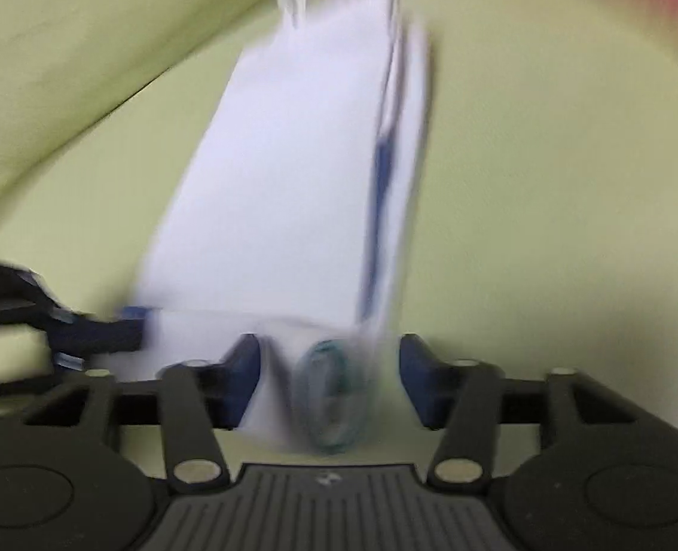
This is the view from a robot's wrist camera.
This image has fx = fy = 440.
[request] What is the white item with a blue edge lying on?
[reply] A pale green surface
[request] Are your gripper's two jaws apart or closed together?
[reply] They are apart, with a gap between them.
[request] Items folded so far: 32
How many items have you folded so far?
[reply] You have folded 32 items so far.
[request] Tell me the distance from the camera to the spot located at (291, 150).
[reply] 261 mm
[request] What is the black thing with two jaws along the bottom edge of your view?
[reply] Your gripper
